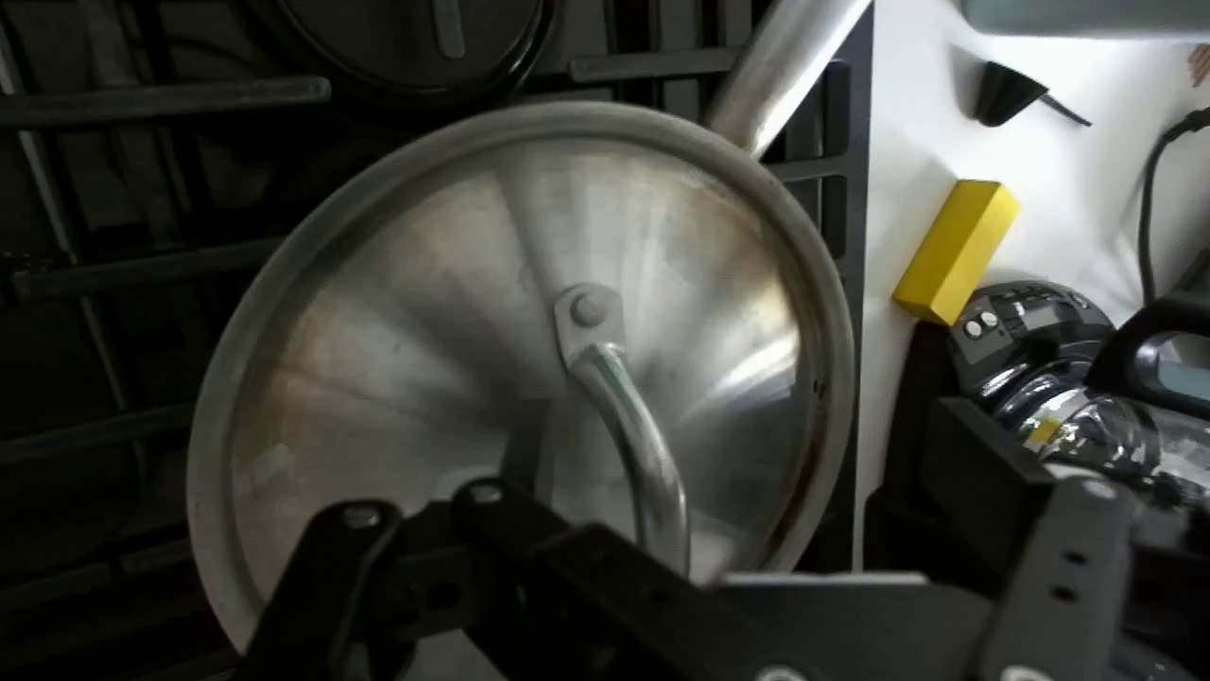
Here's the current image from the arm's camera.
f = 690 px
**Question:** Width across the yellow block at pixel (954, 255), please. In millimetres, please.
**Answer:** about 38 millimetres

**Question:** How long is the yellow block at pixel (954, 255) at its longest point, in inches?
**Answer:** about 3.3 inches

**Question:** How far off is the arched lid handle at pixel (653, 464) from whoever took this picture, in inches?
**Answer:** about 6.3 inches

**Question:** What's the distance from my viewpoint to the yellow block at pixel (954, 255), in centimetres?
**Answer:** about 39.4 centimetres

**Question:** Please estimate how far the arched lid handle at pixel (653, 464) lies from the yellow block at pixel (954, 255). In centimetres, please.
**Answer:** about 31.0 centimetres

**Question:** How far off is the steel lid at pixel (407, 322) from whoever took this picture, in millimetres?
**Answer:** about 168 millimetres

